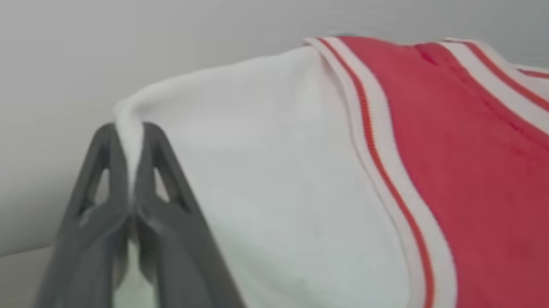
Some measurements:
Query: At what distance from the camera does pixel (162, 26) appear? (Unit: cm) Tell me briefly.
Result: It's 47.2 centimetres away.
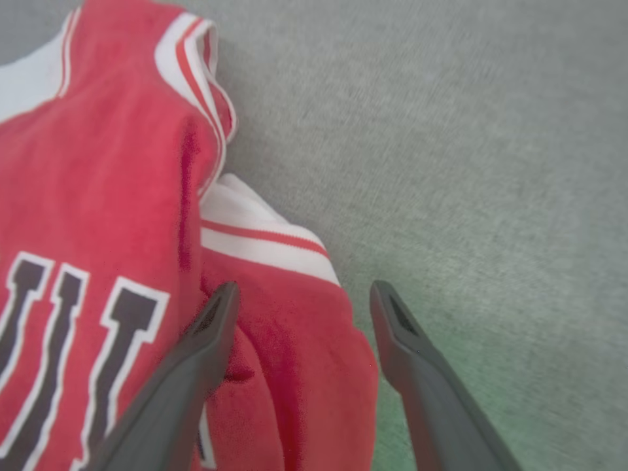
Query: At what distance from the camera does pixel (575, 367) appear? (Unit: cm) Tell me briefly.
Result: It's 12.1 centimetres away.
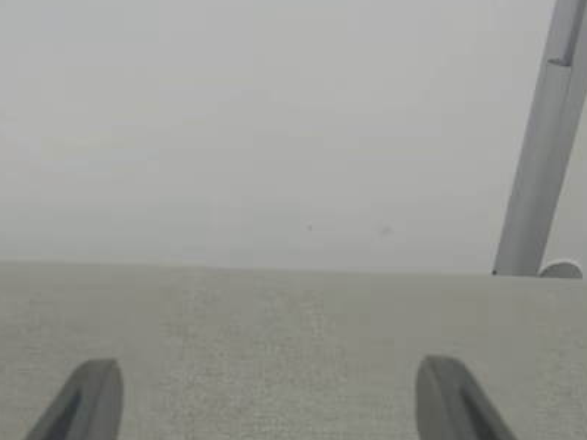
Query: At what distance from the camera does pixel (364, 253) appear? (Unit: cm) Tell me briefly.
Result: It's 65.6 centimetres away.
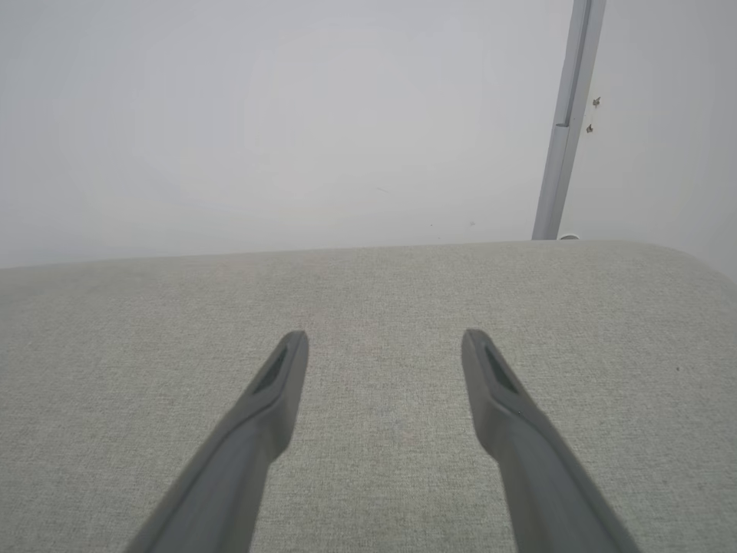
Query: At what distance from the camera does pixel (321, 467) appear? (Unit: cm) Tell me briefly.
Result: It's 21.9 centimetres away.
